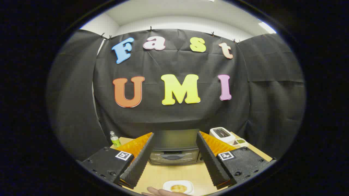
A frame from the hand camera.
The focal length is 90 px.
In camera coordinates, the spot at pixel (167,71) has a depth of 0.780 meters.
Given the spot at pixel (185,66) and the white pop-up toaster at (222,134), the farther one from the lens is the spot at pixel (185,66).
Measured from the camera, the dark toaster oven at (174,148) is 0.366 meters away.
